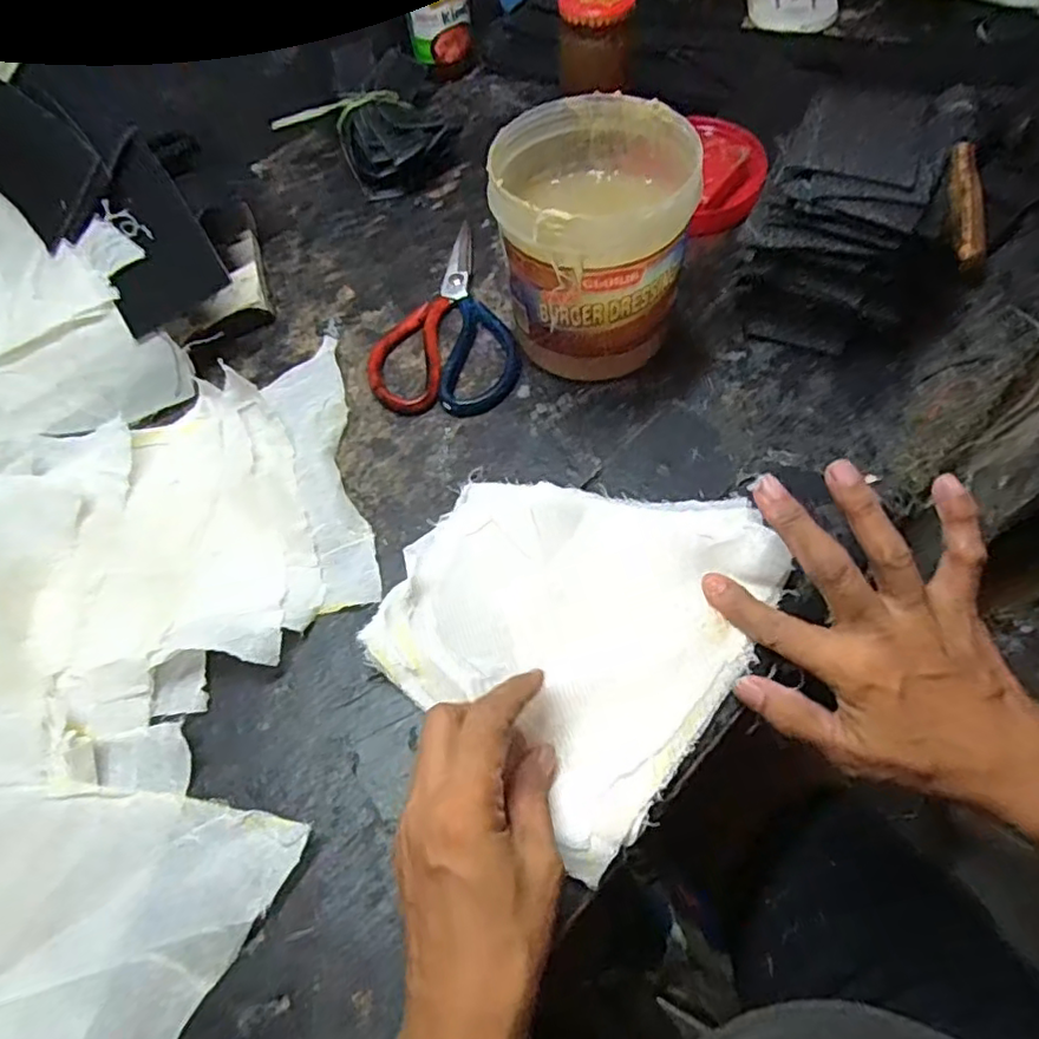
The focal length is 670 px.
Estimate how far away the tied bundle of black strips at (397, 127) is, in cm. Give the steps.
Edges: (373, 66), (435, 178)
Physical span: about 11.3 cm
Span in pixels = sqrt((435 - 373)^2 + (178 - 66)^2) = 128 px
Distance from the camera = focal length * physical span / span in pixels = 670 * 11.3 / 128 = 59.1 cm
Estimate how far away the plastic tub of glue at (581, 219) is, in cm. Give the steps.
Edges: (595, 92), (595, 382)
Physical span: about 18.7 cm
Span in pixels = 382 - 92 = 290 px
Distance from the camera = focal length * physical span / span in pixels = 670 * 18.7 / 290 = 43.2 cm
